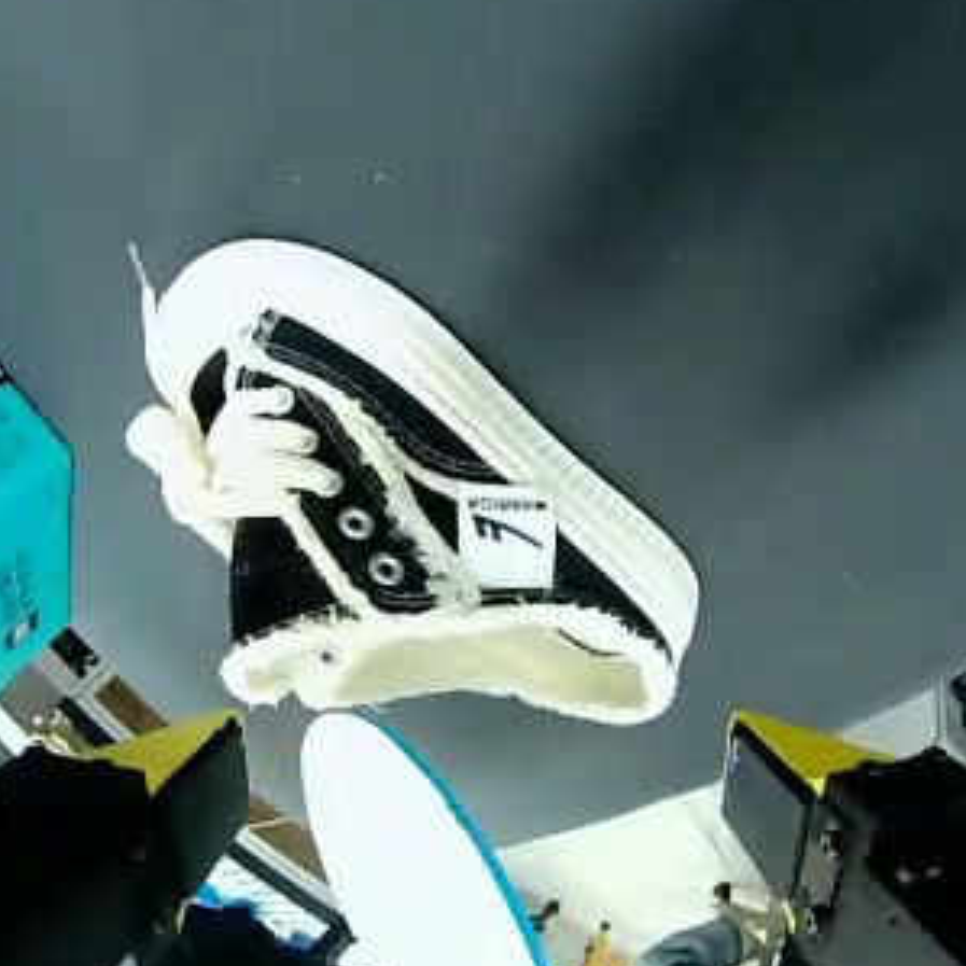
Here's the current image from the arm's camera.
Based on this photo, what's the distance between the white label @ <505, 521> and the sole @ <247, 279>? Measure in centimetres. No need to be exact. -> Approximately 13 cm
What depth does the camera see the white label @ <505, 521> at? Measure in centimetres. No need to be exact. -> Approximately 22 cm
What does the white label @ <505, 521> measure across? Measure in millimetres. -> Approximately 31 mm
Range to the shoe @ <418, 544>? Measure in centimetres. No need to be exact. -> Approximately 21 cm
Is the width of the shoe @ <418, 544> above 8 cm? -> Yep
